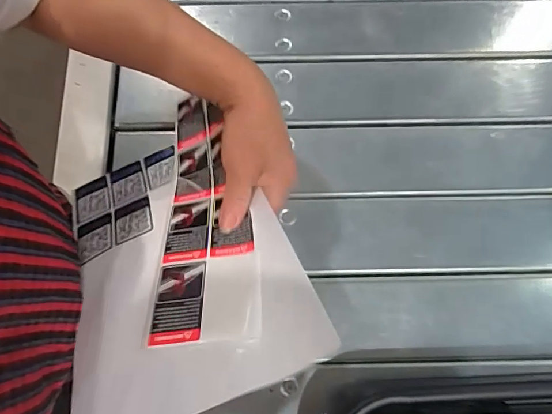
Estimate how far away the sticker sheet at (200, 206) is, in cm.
34.6
